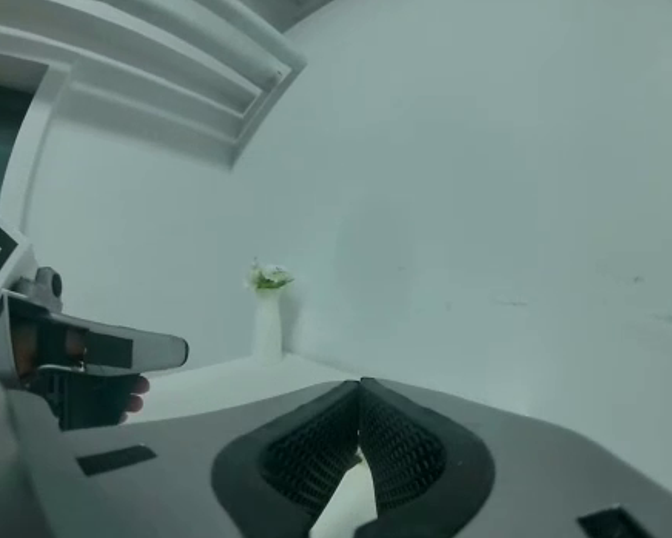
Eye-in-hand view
1. Find the depth of pixel [187, 211]. I need it in centimeters. Use a full sentence.
Pixel [187, 211] sits 105.5cm from the camera.
2. Find the depth of pixel [241, 156]. I need it in centimeters. Use a full sentence.
Pixel [241, 156] sits 113.6cm from the camera.
3. Find the depth of pixel [571, 245]. I need it in centimeters. Use a full sentence.
Pixel [571, 245] sits 33.7cm from the camera.
